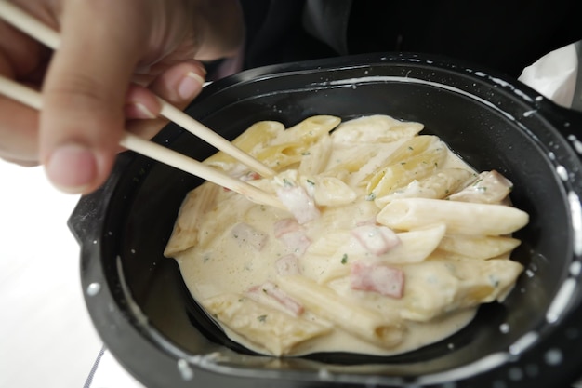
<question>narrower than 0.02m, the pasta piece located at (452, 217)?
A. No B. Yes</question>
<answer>B</answer>
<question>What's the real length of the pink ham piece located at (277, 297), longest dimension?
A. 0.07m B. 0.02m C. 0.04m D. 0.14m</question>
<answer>B</answer>
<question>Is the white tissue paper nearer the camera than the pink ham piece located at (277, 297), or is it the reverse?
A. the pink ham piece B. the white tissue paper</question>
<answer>A</answer>
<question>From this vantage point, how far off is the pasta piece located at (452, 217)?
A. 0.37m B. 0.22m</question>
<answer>B</answer>
